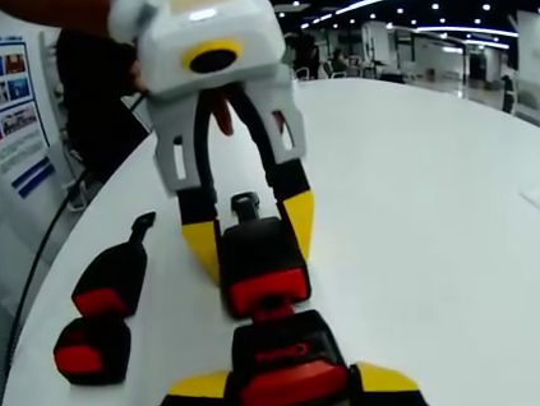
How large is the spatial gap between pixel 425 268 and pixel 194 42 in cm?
19.0

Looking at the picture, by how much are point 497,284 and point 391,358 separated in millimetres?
102

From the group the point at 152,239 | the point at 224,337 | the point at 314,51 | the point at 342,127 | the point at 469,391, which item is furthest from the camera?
the point at 314,51

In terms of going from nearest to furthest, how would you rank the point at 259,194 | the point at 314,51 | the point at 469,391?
the point at 469,391 → the point at 259,194 → the point at 314,51

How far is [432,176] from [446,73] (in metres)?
6.380

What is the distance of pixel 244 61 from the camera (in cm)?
11.4

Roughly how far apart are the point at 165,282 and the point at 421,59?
6648 millimetres

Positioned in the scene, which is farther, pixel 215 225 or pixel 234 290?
pixel 215 225

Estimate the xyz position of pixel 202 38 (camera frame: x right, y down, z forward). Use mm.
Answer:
(-30, -74, 101)

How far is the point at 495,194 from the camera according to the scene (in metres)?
0.226

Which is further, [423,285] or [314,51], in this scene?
[314,51]

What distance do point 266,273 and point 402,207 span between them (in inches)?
6.11

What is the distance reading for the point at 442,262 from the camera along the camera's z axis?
0.529 feet

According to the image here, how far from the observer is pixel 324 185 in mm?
286

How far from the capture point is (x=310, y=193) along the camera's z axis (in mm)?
173

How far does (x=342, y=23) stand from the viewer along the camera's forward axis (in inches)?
200.89

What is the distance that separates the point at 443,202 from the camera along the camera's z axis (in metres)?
0.226

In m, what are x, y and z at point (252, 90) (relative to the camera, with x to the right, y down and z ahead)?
(-0.012, -0.072, 0.159)

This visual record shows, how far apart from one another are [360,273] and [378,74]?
5751mm

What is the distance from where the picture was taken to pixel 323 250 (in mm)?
194

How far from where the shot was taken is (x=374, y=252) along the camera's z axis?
184mm

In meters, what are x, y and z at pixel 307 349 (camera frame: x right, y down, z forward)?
(0.015, 0.061, 0.101)
